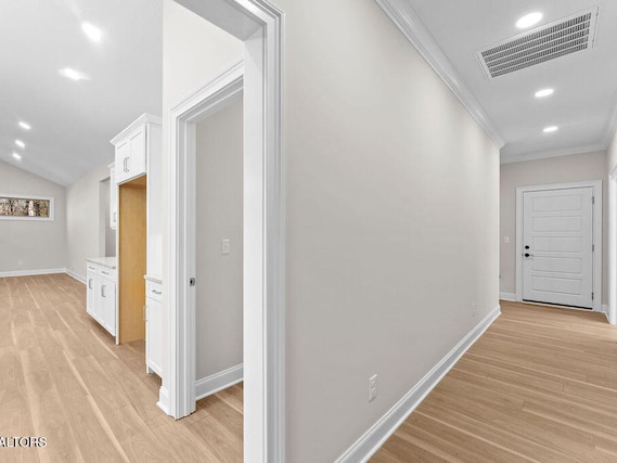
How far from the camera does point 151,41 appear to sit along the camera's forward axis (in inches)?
113

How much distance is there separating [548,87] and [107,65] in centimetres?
455

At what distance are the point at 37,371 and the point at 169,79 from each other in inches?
107

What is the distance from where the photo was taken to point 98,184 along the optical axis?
6854 mm

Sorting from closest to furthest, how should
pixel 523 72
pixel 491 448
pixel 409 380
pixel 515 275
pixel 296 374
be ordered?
pixel 296 374, pixel 491 448, pixel 409 380, pixel 523 72, pixel 515 275

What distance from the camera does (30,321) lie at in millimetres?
4031

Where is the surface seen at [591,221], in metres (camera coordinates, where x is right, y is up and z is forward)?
(4.38, 0.15, 5.05)

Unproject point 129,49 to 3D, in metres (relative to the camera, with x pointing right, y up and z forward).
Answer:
(-1.78, 1.81, 3.00)

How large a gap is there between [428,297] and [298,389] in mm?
1506

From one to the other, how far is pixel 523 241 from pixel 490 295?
202 centimetres

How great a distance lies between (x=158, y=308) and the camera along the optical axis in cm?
238

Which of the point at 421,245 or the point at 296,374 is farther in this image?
the point at 421,245

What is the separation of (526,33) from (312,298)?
8.04 ft

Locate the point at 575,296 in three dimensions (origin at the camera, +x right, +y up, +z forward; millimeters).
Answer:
(4269, -1044, 5208)

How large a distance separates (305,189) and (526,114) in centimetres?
370

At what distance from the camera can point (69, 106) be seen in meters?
4.46

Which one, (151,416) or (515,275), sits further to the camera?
(515,275)

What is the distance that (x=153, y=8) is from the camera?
8.08ft

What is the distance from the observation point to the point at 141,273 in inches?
131

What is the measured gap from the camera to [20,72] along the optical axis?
380cm

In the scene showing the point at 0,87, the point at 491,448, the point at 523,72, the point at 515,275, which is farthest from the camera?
the point at 515,275

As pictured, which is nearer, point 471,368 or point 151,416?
point 151,416

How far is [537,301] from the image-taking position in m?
5.54
